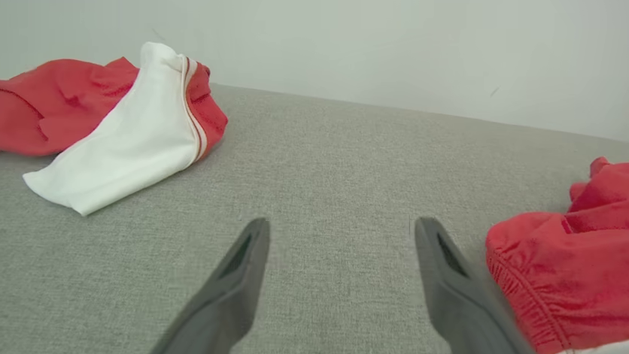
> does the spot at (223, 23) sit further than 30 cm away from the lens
Yes.
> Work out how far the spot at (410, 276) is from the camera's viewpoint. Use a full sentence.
Seen from the camera, the spot at (410, 276) lies at a depth of 20.7 cm.
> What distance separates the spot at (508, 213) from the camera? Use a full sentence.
Looking through the camera, the spot at (508, 213) is about 26.3 cm away.
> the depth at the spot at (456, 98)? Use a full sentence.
From the lens, the spot at (456, 98) is about 62.7 cm away.
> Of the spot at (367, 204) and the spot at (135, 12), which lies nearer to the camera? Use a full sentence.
Comparing the spot at (367, 204) with the spot at (135, 12), the nearer to the camera is the spot at (367, 204).
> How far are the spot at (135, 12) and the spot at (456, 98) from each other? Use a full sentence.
A straight line from the spot at (135, 12) to the spot at (456, 98) would be 52.7 cm long.
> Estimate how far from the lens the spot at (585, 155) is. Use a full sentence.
The scene depth at the spot at (585, 155) is 38.1 cm.
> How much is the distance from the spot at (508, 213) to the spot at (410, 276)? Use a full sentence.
The spot at (508, 213) and the spot at (410, 276) sit about 10.9 cm from each other.
